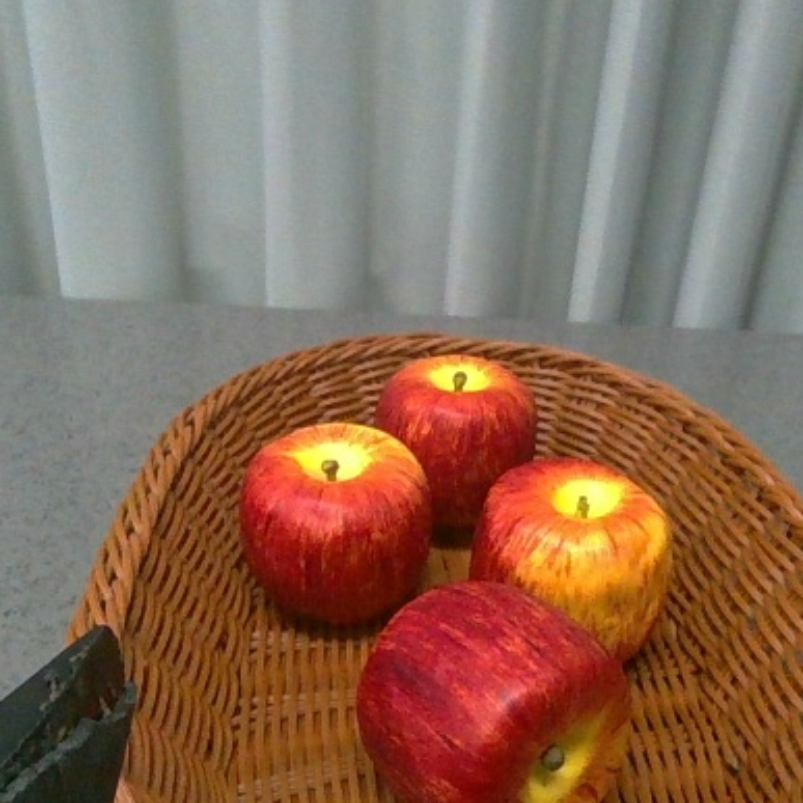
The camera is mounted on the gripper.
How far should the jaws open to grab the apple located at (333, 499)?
7 centimetres, roughly.

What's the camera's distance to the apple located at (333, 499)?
Approximately 28 centimetres.

